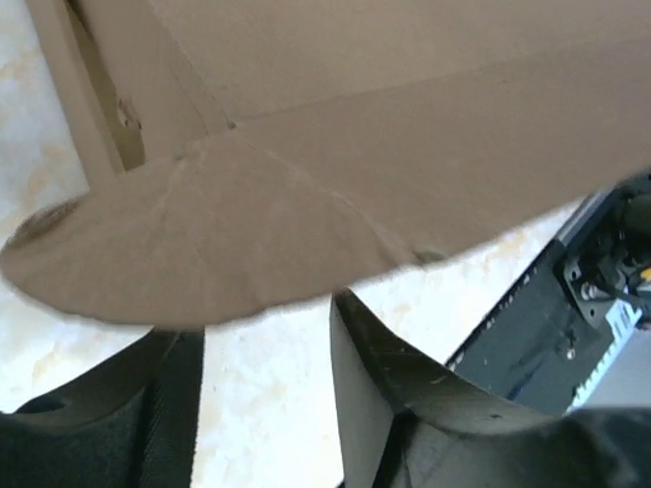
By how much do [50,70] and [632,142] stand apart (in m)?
0.24

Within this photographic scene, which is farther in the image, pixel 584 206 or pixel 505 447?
pixel 584 206

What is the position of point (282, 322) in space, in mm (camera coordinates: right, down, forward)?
(-26, 46, 326)

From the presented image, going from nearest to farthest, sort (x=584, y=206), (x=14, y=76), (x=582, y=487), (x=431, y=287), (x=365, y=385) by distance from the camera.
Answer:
(x=582, y=487) < (x=365, y=385) < (x=14, y=76) < (x=431, y=287) < (x=584, y=206)

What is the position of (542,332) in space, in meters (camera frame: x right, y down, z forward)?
(0.170, 0.070, 0.454)

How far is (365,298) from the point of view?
36.0 centimetres

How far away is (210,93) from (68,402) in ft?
0.27

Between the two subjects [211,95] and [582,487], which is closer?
[582,487]

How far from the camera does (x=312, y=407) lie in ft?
1.11

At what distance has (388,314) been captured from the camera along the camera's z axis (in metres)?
0.37

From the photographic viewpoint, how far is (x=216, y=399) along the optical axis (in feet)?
0.99

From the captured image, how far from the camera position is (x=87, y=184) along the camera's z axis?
0.855ft

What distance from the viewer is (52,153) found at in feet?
0.82

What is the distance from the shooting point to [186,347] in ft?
0.33

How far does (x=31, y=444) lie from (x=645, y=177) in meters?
0.58

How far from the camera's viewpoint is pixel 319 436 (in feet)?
1.12

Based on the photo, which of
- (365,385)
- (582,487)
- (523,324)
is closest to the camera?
(582,487)

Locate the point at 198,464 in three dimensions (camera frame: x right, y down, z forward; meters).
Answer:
(-0.023, 0.040, 0.097)

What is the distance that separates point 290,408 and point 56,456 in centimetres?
29.9

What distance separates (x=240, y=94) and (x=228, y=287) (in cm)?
6.9

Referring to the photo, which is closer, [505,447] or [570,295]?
[505,447]

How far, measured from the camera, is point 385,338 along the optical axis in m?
0.11

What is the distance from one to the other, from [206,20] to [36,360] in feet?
0.61
